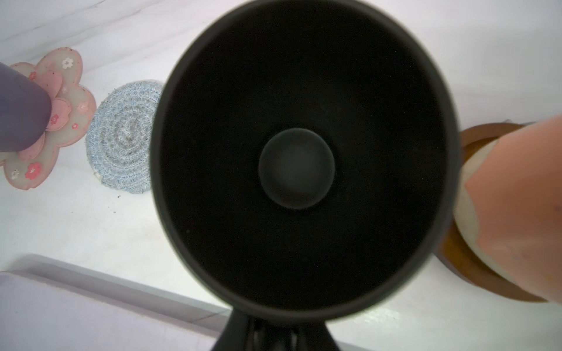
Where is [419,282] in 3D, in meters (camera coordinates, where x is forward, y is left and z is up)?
(0.140, -0.103, -0.076)

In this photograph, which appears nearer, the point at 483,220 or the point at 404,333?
the point at 483,220

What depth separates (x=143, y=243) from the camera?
0.575 ft

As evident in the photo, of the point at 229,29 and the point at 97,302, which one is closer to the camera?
the point at 229,29

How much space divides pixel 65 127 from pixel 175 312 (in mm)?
215

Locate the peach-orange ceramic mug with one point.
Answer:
(517, 197)

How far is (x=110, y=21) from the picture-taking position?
9.12 inches

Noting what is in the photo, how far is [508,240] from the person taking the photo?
9.5 cm

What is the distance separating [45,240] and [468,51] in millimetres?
415

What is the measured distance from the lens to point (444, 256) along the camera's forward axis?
0.134 metres

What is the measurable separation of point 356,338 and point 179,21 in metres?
0.318

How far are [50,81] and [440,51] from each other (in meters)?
0.405

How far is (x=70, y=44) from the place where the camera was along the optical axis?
0.768 ft

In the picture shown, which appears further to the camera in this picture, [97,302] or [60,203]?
[60,203]

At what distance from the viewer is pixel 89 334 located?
0.540ft

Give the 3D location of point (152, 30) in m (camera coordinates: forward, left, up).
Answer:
(0.219, 0.135, 0.143)

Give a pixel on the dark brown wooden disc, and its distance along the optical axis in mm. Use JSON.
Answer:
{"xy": [474, 273], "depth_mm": 128}

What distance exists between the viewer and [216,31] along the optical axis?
7.0 centimetres

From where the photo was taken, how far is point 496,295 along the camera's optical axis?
132 millimetres
